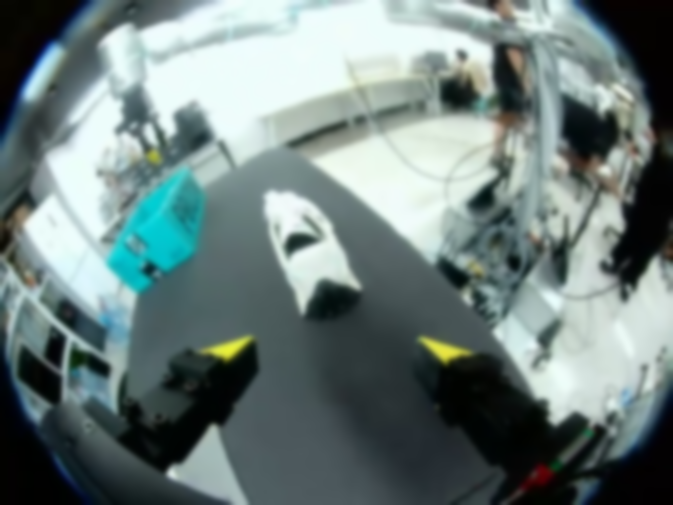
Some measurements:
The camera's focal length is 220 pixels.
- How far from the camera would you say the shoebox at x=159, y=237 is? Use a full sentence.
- Seen from the camera, the shoebox at x=159, y=237 lies at a depth of 0.432 meters.
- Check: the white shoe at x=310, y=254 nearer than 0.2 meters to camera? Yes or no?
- No.
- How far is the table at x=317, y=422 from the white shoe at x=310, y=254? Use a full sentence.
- In the real scene, the table at x=317, y=422 and the white shoe at x=310, y=254 are separated by 0.204 meters, point to point.
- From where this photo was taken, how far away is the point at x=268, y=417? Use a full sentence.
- Measured from the camera, the point at x=268, y=417 is 0.227 meters away.
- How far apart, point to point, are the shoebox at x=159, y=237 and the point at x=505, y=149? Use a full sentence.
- A string stretched from the shoebox at x=159, y=237 to the point at x=505, y=149 would measure 1.568 meters.
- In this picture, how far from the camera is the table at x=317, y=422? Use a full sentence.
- The z-distance from the camera to the table at x=317, y=422 is 0.215 meters.
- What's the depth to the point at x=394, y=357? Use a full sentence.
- The image puts the point at x=394, y=357 at a depth of 0.252 meters.
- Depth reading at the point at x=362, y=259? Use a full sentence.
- In camera coordinates, the point at x=362, y=259 has a depth of 0.367 meters.
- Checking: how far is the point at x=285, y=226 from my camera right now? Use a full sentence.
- Looking through the camera, the point at x=285, y=226 is about 0.328 meters away.
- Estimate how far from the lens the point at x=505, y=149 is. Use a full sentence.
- The distance between the lens and the point at x=505, y=149 is 0.873 meters.
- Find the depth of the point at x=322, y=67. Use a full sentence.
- The point at x=322, y=67 lies at roughly 2.328 meters from the camera.
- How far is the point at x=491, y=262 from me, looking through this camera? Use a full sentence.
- In camera coordinates, the point at x=491, y=262 has a depth of 0.940 meters.
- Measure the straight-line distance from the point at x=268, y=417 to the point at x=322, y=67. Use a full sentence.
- The distance of the point at x=268, y=417 from the point at x=322, y=67 is about 3.624 meters.
